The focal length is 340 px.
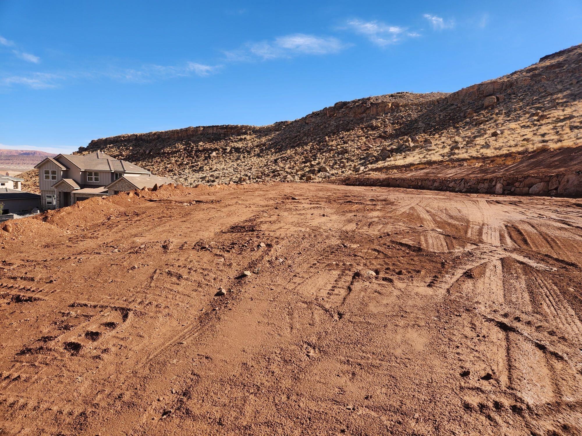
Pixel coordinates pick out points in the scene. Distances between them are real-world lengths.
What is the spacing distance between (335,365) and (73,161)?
2871 cm

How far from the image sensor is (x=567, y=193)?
13547 millimetres

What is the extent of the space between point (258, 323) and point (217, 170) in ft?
135

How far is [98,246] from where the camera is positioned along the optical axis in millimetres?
7547

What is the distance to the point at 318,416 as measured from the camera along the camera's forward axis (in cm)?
311

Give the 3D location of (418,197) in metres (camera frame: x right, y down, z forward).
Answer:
(5.40, -0.86, 14.18)

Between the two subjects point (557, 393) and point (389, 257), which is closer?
point (557, 393)

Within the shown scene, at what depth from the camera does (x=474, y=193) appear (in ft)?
54.7

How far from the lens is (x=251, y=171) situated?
121ft

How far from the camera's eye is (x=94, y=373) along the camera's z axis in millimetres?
3711

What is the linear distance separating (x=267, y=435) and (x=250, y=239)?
17.2 feet

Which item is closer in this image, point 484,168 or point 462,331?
point 462,331

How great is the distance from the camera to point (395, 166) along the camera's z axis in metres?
25.7

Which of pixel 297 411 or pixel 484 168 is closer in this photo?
pixel 297 411

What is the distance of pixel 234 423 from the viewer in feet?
10.0

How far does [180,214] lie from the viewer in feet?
34.3

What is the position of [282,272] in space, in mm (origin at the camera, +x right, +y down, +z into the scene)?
(-166, 1023, 6250)

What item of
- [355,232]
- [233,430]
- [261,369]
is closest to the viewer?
[233,430]

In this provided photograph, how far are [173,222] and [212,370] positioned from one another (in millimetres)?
6514

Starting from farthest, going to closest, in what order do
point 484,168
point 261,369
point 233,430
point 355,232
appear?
point 484,168
point 355,232
point 261,369
point 233,430

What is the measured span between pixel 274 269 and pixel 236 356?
253cm

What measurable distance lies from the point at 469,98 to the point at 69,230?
43.0m

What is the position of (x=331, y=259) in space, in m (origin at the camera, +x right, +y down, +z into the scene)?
(0.83, 0.84, 6.80)
